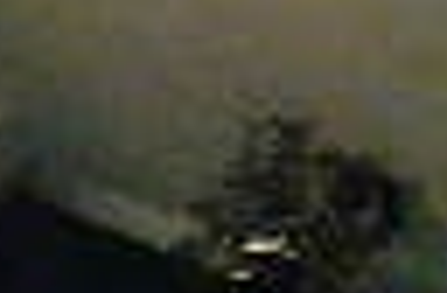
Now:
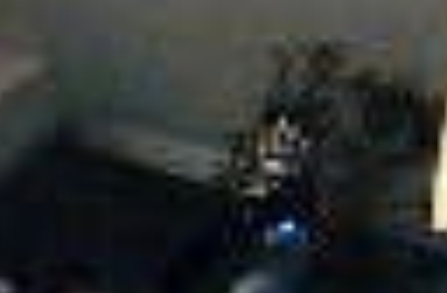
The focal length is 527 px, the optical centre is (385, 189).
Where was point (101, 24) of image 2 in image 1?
[68, 77]
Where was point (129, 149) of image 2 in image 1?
[82, 206]
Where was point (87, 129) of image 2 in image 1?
[44, 182]
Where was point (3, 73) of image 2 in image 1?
out of view
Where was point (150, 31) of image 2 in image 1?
[117, 89]
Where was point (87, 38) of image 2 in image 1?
[52, 90]
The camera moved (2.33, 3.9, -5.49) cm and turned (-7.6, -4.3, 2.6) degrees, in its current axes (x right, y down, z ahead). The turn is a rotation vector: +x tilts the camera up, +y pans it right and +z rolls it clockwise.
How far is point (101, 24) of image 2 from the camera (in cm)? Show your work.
In image 1: (68, 77)
Lens distortion: too large to triangulate
Estimated depth ≈ 251.4 cm
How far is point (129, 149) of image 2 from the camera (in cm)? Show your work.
In image 1: (82, 206)
Lens distortion: too large to triangulate
Estimated depth ≈ 311.6 cm
